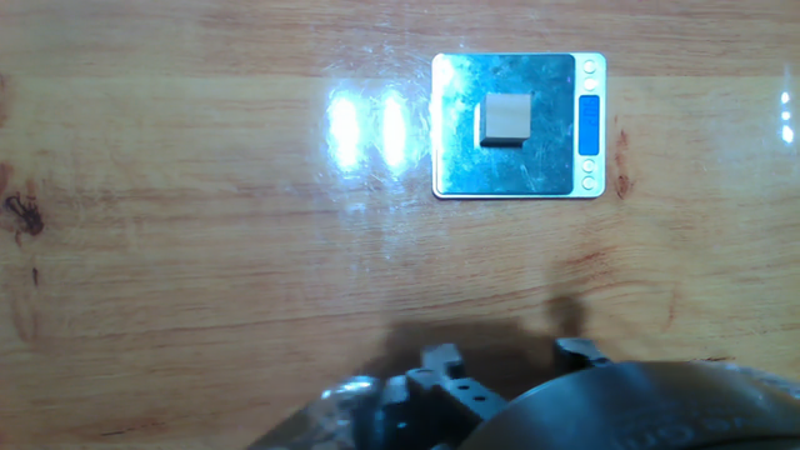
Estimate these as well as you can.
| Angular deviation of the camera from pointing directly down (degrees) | 1 |
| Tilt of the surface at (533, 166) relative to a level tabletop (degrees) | 4 |
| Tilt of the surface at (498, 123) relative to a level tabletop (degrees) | 4 |
